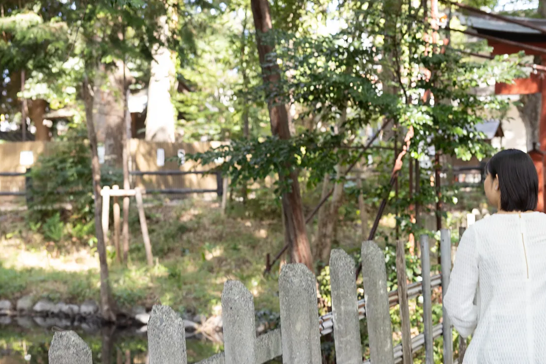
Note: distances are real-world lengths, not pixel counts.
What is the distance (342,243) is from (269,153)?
8532mm

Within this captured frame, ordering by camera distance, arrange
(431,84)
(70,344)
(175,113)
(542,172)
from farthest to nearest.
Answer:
(175,113) > (542,172) > (431,84) > (70,344)

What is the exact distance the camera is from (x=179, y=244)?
17.0m

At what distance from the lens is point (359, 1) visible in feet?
23.1

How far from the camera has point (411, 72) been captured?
22.7 feet

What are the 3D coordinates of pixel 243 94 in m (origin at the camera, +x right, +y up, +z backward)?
(-0.29, 0.86, -7.72)

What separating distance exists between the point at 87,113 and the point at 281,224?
16.9 feet

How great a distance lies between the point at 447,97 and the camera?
6.96m

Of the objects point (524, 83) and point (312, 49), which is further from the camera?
point (524, 83)

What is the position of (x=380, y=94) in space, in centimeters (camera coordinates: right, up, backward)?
(90, 74, -657)

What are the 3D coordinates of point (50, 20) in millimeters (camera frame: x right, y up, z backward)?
(-3144, 2283, -11323)

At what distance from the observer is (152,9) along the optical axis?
10.0 metres

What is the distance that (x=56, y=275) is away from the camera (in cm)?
1527

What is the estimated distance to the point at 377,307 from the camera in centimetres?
397

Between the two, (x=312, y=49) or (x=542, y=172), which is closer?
(x=312, y=49)

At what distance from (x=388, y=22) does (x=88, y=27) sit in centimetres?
511

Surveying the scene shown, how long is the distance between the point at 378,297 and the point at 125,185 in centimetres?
1174

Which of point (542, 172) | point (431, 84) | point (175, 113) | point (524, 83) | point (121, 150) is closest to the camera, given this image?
point (431, 84)

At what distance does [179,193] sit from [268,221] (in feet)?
11.7

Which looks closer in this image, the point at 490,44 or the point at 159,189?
the point at 490,44

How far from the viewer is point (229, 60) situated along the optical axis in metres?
18.5

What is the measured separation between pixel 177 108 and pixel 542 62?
698 inches

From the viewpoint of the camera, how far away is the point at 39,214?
58.6ft
